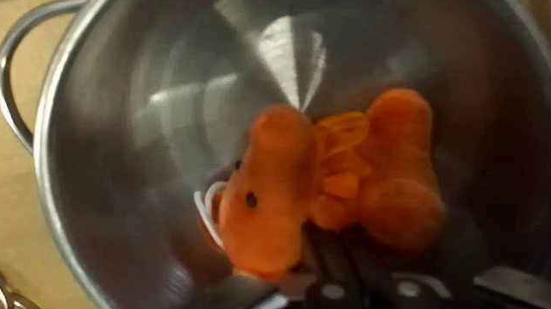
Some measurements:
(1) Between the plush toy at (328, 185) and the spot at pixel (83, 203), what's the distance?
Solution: 0.065 m
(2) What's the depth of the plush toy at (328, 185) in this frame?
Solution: 0.160 m
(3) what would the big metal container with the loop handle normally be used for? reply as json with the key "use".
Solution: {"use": "holding or preparing food"}
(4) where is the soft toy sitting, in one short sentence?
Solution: it's lying inside a shiny metal pot or bowl.
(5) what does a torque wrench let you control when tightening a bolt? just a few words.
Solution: how much twisting force is applied
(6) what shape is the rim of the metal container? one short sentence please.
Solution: the rim is round.
